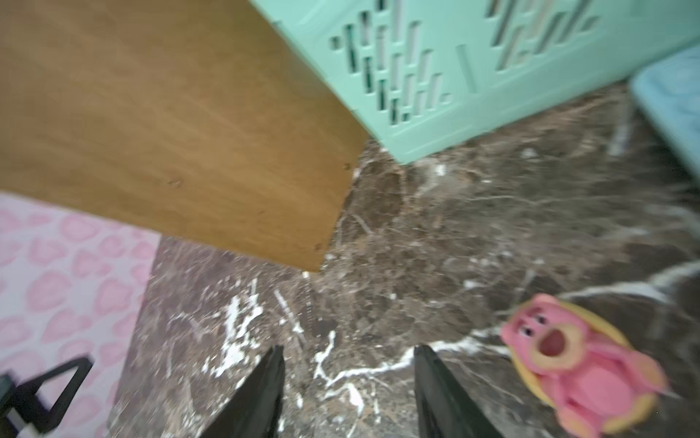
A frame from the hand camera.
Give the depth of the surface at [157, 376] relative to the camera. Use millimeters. 472
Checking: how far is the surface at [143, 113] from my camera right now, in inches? 5.8
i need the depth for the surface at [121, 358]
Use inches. 25.0
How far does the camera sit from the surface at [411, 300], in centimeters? 21.4
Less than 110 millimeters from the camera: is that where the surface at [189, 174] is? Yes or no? No
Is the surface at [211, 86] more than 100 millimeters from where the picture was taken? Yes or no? Yes
